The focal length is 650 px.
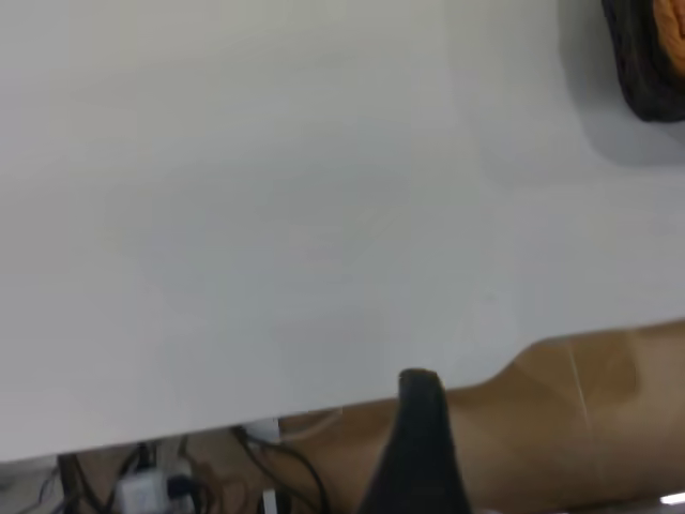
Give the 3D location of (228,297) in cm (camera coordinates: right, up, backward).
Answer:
(-9.3, -2.5, -50.2)

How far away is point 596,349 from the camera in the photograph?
1.259 meters

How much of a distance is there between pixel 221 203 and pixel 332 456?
697 mm

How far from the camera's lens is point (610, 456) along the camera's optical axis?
3.924ft

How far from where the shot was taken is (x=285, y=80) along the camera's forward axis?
1.784ft

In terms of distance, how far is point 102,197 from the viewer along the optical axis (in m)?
0.524

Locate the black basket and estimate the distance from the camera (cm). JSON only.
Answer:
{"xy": [642, 75], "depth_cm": 46.0}

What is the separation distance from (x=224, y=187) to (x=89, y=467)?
27.07 inches

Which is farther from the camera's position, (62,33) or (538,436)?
(538,436)

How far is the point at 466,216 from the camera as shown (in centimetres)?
51.3

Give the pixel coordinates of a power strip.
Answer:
[161, 488]

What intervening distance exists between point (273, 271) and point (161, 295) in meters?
0.087

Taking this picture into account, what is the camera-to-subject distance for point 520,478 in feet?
3.895

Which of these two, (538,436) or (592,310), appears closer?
(592,310)

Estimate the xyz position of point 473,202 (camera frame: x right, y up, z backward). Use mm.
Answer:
(97, 49, -516)

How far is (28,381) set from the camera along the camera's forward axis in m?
0.490

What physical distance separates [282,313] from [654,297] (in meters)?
0.280

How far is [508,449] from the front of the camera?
119.9cm
